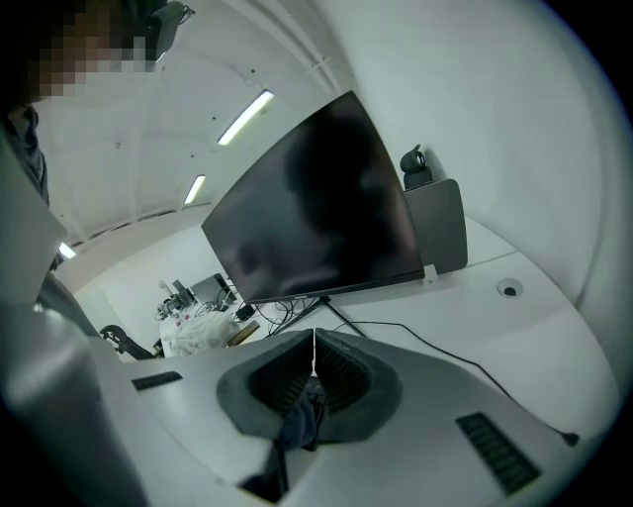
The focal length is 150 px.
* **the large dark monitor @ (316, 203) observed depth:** 27.9 cm.
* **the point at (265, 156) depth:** 28.0 cm.
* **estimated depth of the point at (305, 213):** 29.7 cm.
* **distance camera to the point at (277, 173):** 28.5 cm.
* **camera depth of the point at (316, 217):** 29.1 cm.
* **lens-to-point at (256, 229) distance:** 36.8 cm.
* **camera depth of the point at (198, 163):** 263.3 cm.
